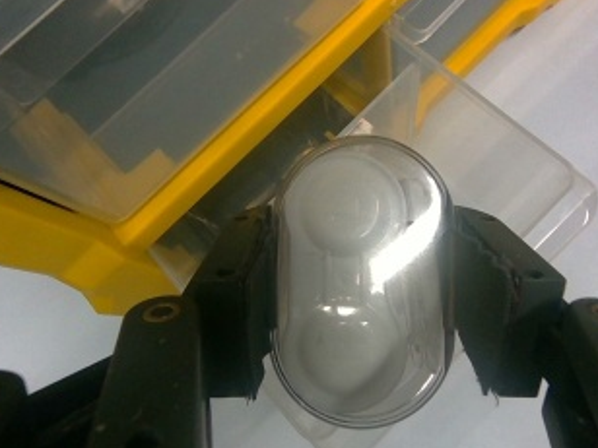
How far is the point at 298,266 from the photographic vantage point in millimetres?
84

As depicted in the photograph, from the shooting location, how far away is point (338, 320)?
0.257ft

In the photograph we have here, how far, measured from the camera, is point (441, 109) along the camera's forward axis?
0.158 m

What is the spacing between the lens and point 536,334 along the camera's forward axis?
2.50 inches

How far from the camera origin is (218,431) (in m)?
0.230

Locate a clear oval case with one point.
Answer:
(360, 280)

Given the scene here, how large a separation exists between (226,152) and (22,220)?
59mm

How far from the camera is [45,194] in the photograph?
0.358ft

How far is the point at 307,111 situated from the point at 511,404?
0.191m

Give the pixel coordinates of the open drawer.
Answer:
[480,160]

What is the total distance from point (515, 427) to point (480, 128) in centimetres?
14.9

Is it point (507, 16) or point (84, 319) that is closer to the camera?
point (507, 16)

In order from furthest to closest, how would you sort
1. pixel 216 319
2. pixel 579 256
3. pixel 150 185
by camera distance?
pixel 579 256, pixel 150 185, pixel 216 319

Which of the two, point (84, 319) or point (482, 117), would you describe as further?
point (84, 319)

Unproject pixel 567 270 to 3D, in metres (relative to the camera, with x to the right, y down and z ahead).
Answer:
(0.141, 0.024, 0.212)

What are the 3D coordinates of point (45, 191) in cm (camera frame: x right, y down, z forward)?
(-6.3, -0.8, 10.9)

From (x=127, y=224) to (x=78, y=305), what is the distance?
16.7 centimetres

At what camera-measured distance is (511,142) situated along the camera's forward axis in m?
0.140

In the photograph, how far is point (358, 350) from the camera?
0.077m
